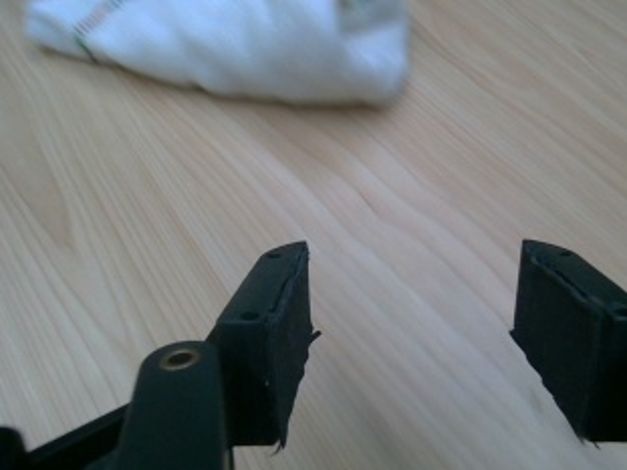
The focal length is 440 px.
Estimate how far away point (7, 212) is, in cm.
17.1
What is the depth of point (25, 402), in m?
0.139
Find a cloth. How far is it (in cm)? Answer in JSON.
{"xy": [297, 51], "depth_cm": 19.7}
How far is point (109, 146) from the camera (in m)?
0.194
